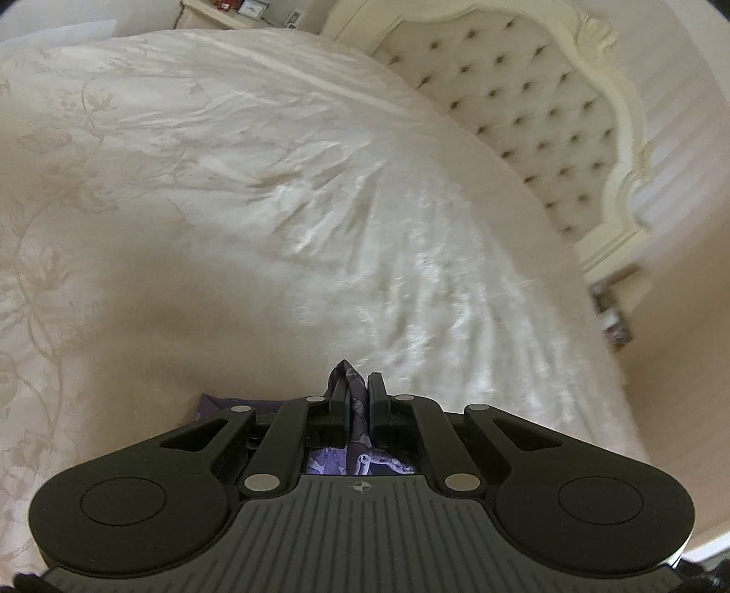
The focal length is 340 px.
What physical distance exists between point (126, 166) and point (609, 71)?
152.1 centimetres

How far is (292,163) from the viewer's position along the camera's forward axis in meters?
0.439

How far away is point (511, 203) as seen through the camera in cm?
100.2

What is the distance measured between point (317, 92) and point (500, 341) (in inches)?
24.28

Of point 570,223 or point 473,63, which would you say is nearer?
point 473,63

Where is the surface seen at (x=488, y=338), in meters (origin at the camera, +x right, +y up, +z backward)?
(0.199, -0.046, -0.514)

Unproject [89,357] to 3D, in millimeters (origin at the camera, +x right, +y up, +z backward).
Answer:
(-181, -32, -170)

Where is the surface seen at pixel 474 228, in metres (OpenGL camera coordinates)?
(0.251, 0.182, -0.730)

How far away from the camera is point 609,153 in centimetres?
100.8

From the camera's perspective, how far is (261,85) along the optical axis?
1.634ft

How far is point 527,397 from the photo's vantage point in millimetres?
505

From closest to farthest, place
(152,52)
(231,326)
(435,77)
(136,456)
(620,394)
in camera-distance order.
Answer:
(136,456) < (231,326) < (152,52) < (620,394) < (435,77)

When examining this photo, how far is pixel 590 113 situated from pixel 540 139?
10.28 inches

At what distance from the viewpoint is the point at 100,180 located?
22.7 centimetres

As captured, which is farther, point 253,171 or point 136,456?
point 253,171

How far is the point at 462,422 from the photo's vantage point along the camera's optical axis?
0.299 feet

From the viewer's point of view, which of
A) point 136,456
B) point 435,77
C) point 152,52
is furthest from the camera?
point 435,77

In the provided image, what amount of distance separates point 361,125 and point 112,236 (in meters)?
0.581

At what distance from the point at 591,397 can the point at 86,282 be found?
3.029 feet

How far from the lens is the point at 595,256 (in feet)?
4.167

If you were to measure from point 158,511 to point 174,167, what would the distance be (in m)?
0.350

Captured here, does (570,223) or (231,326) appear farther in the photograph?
(570,223)

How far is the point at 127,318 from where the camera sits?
0.664ft
